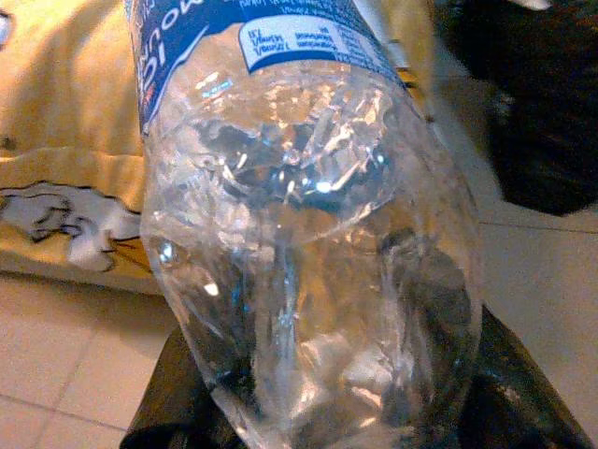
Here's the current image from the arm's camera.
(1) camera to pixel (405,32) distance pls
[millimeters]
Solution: 434 millimeters
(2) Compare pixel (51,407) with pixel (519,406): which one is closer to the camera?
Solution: pixel (519,406)
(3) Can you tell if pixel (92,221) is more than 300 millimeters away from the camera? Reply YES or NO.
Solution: YES
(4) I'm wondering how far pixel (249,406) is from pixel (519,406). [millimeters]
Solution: 43 millimeters
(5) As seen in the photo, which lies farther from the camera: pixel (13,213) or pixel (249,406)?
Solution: pixel (13,213)
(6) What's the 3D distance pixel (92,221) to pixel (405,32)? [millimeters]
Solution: 470 millimeters
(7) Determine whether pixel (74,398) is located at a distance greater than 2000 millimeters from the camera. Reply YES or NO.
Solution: NO
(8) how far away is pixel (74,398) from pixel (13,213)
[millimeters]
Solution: 460 millimeters
